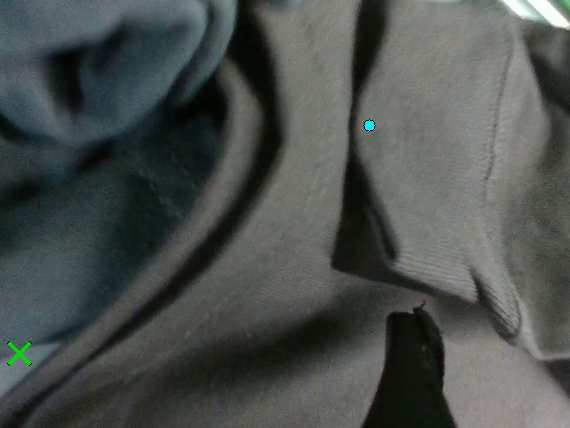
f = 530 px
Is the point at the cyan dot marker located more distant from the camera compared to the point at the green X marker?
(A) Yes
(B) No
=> (A) Yes
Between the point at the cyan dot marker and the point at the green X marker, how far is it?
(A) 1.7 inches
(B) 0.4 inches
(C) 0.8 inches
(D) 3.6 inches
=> (D) 3.6 inches
